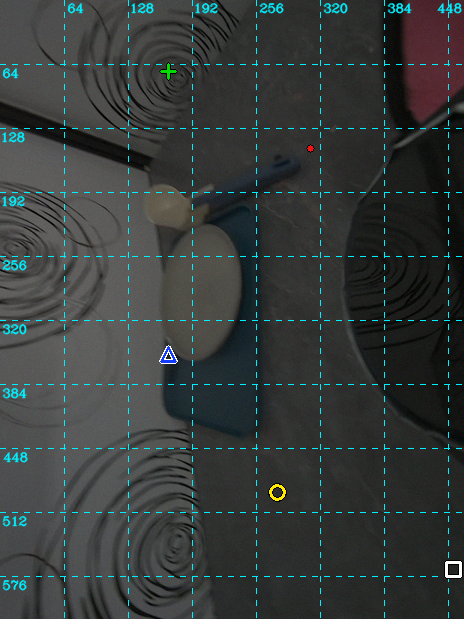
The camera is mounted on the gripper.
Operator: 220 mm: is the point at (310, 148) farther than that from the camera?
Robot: Yes
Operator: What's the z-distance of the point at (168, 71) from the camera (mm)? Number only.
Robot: 608
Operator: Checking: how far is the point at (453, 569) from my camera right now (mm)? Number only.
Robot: 254
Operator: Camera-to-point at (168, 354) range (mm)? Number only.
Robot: 566
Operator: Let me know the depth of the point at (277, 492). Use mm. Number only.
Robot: 379
